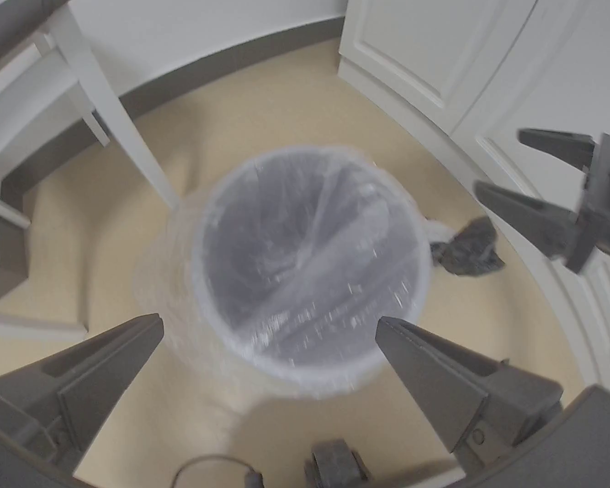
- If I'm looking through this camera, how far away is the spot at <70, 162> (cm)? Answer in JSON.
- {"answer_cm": 43.9}
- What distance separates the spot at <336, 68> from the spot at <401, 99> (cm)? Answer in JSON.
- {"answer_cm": 28.5}
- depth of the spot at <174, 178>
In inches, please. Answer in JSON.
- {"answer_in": 18.7}
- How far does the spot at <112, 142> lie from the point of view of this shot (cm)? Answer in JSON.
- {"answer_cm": 47.8}
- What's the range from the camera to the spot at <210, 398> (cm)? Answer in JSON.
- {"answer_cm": 36.4}
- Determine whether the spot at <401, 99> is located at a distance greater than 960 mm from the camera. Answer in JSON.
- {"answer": false}
